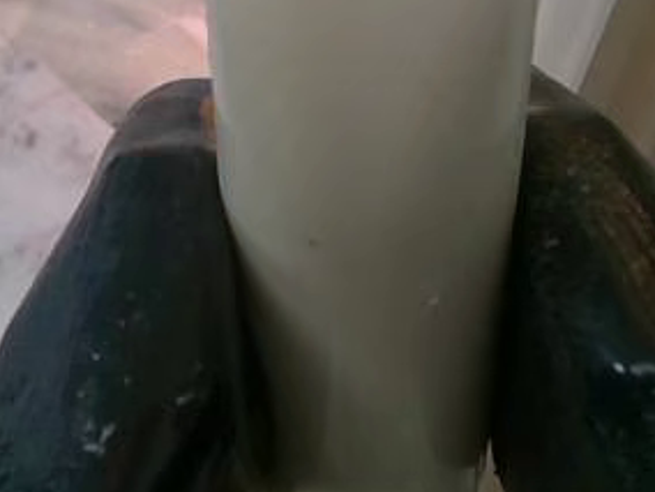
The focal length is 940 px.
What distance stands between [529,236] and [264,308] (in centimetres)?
1.8

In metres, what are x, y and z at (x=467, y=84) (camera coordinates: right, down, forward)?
(0.008, -0.010, 0.057)

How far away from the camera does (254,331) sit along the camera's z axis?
0.217 ft

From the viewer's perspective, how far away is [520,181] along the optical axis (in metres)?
0.066

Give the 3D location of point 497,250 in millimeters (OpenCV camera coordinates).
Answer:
(11, 0, 64)

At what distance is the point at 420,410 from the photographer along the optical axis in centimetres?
6.9

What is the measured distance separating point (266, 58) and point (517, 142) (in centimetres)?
1.7

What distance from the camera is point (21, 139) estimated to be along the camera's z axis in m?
1.241

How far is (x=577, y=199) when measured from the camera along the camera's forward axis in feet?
0.209

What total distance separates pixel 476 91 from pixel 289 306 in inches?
0.75

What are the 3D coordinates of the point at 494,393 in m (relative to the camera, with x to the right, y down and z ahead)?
(0.012, 0.010, 0.070)

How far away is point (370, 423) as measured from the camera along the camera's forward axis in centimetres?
6.8

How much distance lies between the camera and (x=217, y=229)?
0.064 metres

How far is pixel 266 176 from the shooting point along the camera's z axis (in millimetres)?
60

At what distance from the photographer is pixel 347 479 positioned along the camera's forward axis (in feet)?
0.231
